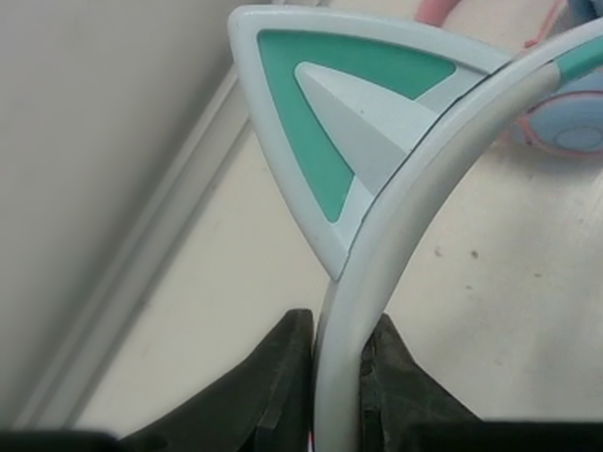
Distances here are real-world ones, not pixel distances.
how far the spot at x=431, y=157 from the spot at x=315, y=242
26 mm

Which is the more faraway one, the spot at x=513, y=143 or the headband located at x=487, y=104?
the spot at x=513, y=143

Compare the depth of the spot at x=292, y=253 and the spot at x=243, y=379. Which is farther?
the spot at x=292, y=253

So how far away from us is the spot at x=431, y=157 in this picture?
115 mm

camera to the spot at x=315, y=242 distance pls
118 mm

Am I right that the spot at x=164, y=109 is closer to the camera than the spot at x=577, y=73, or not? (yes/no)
no

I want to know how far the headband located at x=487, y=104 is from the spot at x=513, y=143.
373 mm

